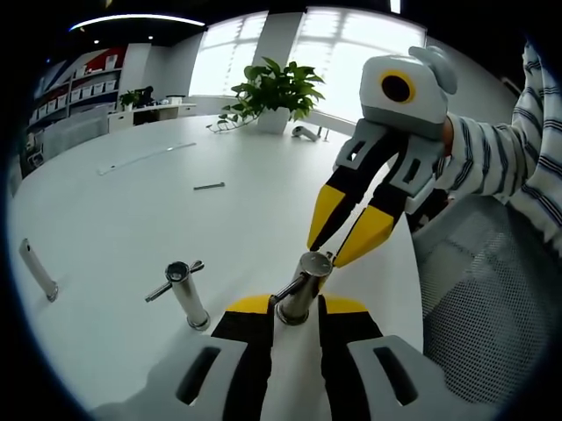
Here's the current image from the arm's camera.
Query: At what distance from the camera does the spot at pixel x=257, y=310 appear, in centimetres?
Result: 8.5
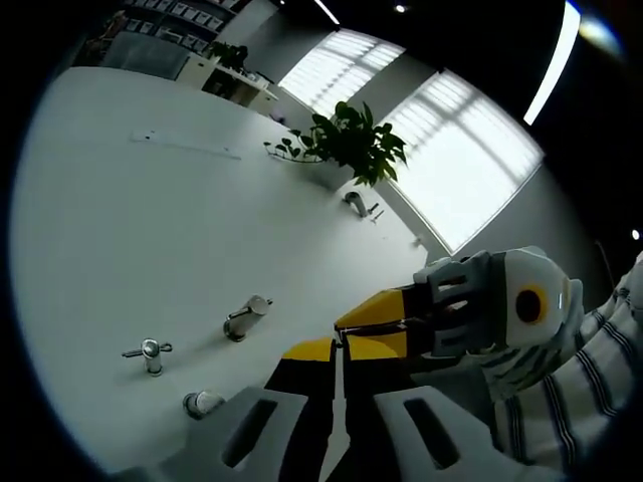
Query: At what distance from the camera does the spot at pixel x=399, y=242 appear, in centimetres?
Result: 111.5
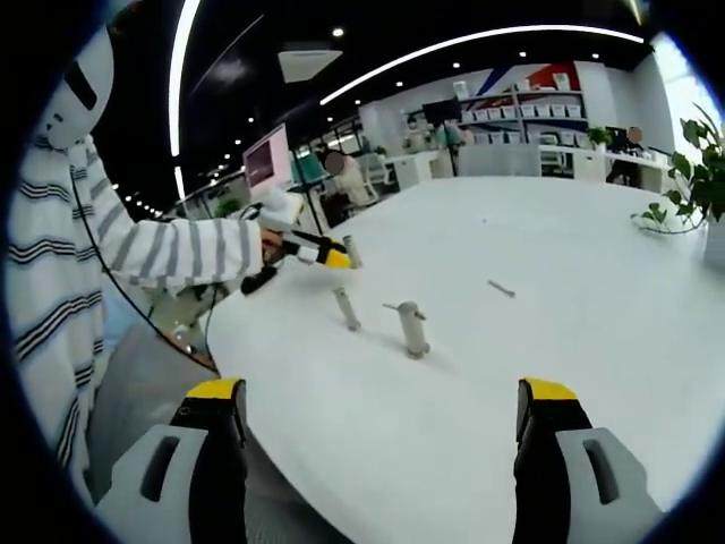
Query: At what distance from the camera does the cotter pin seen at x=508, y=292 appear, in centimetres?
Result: 28.8
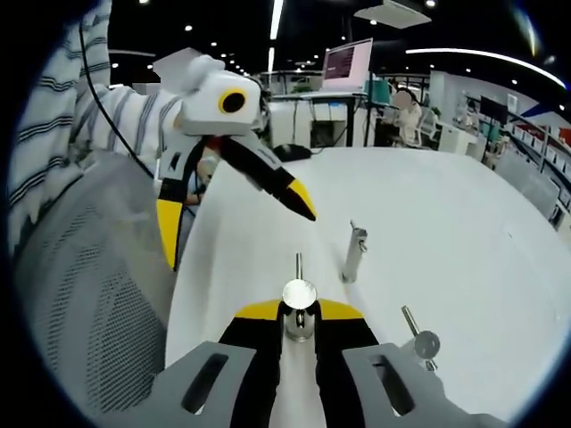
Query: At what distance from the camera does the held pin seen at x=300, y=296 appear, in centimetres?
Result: 10.4
